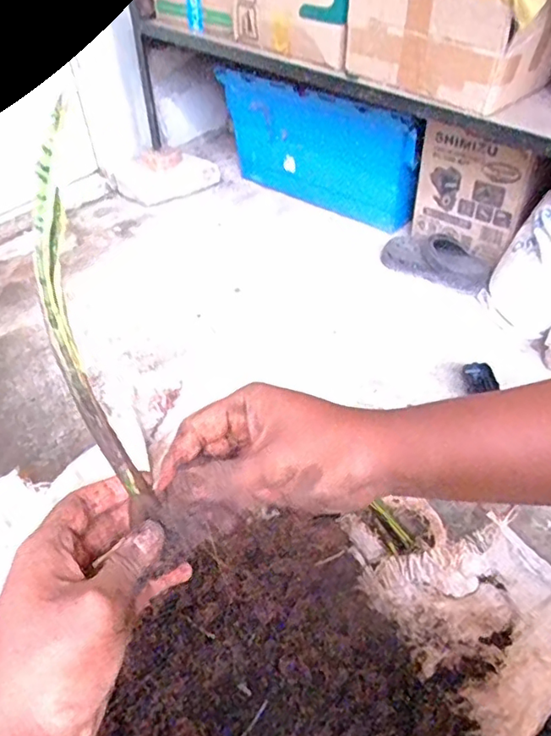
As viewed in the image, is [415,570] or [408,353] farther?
[408,353]

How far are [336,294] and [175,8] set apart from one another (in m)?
0.761

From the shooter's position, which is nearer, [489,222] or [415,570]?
[415,570]

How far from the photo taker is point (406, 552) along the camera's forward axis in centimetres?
77.6

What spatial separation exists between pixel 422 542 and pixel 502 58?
2.432ft

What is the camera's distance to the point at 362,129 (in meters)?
1.245

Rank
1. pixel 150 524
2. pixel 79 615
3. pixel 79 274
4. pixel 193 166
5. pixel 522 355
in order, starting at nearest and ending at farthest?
pixel 79 615, pixel 150 524, pixel 522 355, pixel 79 274, pixel 193 166

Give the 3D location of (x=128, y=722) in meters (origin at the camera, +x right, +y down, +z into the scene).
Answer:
(-0.166, 0.401, 0.639)

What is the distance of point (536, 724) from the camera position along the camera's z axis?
23.32 inches

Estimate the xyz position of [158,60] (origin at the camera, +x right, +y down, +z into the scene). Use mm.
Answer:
(-306, -803, 1477)

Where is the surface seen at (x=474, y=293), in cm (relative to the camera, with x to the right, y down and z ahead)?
(40.5, -15.2, 115.1)

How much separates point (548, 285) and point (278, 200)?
2.378 ft

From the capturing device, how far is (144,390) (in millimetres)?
1036

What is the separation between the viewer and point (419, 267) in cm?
119.4

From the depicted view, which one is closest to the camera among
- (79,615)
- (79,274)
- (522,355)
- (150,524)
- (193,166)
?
(79,615)

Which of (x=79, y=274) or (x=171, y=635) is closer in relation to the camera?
(x=171, y=635)

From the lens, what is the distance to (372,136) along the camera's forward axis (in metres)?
1.248

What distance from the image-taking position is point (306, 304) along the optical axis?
3.959ft

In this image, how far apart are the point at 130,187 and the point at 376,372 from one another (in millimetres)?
930

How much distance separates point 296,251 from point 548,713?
1017mm

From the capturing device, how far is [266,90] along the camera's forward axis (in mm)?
1326

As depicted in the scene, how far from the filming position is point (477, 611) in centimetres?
72.8

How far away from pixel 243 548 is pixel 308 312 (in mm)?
566
